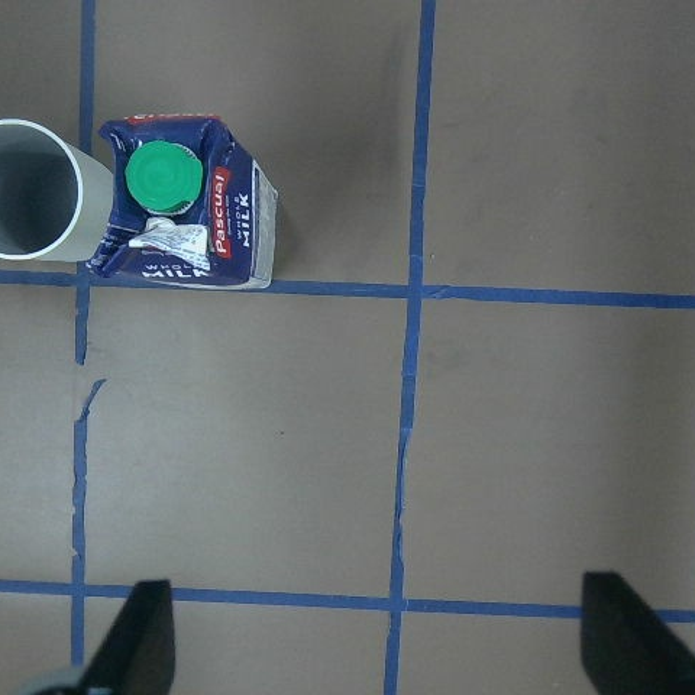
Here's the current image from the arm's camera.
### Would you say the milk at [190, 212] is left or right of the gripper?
Left.

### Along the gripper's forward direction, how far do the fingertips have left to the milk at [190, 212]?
16.0 centimeters.

